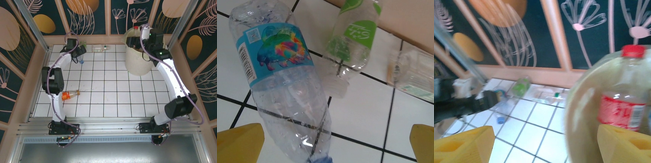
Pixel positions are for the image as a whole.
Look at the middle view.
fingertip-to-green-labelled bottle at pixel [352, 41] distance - 0.118 m
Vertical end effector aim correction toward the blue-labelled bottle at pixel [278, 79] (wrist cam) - up
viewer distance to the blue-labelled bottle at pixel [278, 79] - 0.135 m
